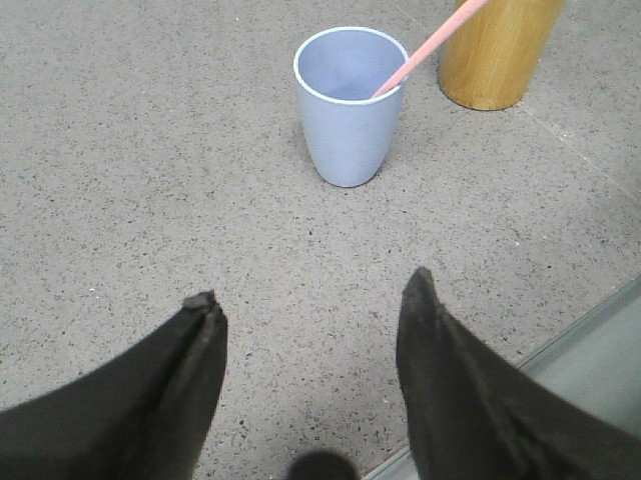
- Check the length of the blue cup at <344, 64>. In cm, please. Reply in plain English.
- It's about 11.9cm long.
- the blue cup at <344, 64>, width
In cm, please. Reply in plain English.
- 6.9cm
